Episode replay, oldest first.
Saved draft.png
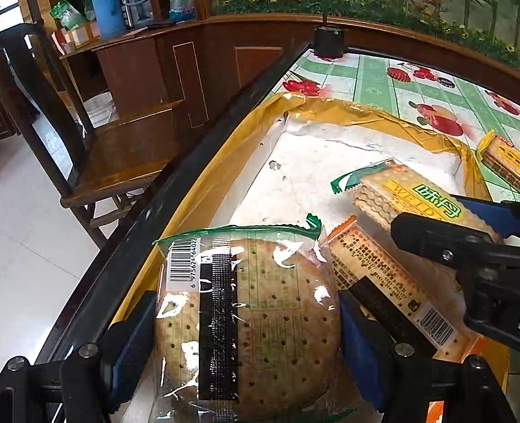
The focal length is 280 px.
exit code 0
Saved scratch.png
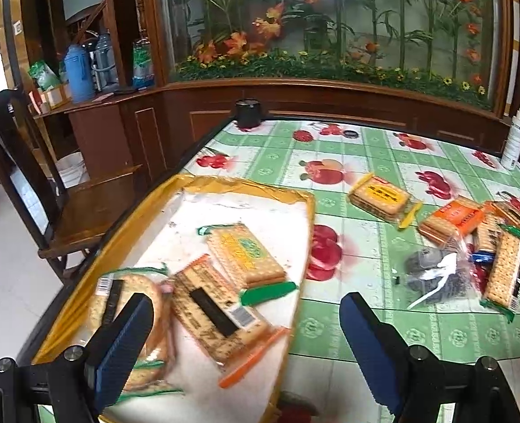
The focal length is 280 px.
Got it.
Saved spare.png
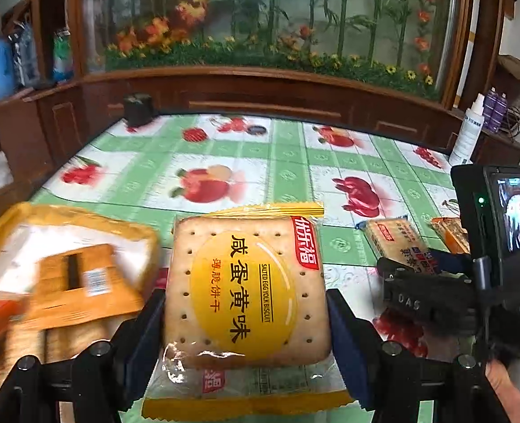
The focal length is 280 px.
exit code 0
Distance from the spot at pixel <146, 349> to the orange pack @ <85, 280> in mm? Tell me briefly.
Just about 118 millimetres.
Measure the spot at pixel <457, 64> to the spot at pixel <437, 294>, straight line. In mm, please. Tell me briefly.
Somewhere around 1400 millimetres.
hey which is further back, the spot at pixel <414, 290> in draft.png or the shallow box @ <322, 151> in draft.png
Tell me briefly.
The shallow box @ <322, 151> in draft.png is the more distant one.
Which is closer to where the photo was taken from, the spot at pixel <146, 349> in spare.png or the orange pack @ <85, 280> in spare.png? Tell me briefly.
The spot at pixel <146, 349> in spare.png is nearer.
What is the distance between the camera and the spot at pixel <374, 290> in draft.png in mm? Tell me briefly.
Approximately 131 millimetres.
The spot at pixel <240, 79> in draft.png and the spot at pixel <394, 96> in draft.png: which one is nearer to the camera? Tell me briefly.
I'd say the spot at pixel <394, 96> in draft.png.
